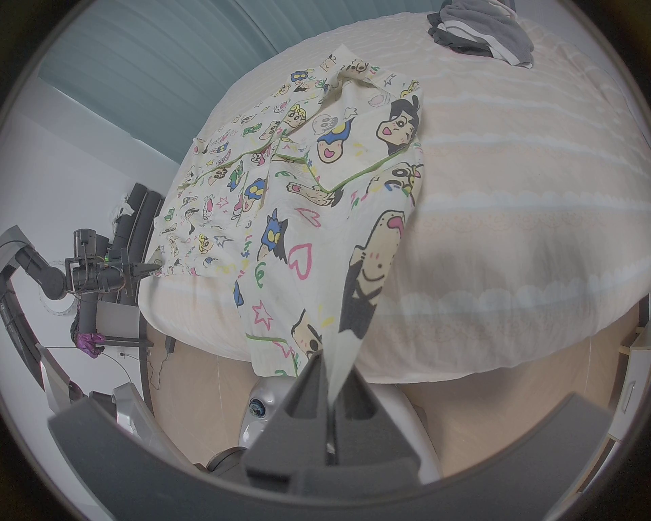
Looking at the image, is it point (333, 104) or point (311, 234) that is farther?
point (333, 104)

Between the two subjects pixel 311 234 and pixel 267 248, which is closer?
pixel 311 234

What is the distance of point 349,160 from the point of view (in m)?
0.135

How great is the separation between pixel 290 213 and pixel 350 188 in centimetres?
5.1

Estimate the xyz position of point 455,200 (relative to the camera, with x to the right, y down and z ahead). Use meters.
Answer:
(0.103, -0.048, 0.115)

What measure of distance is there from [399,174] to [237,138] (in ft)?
1.232

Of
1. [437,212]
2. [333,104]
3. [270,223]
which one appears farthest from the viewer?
[333,104]

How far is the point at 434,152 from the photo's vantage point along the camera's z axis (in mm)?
133

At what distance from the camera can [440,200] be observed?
0.120 meters

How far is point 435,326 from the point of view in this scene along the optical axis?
0.345 feet

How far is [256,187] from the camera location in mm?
203

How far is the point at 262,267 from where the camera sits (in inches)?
5.47

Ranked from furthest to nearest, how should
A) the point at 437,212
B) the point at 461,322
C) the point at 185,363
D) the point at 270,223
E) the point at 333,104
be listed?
the point at 185,363 → the point at 333,104 → the point at 270,223 → the point at 437,212 → the point at 461,322

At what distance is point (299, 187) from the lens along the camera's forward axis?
14.9 cm

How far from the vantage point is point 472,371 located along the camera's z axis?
0.095 m

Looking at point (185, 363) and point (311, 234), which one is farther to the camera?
point (185, 363)

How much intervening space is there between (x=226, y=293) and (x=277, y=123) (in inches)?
10.99

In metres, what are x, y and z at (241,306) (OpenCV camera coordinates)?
(-0.076, 0.041, 0.148)

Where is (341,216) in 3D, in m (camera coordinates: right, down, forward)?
(0.012, -0.031, 0.124)

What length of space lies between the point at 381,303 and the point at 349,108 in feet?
0.730

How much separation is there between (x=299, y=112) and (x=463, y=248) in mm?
274

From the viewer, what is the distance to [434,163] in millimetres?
130

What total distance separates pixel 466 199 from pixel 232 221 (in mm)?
244
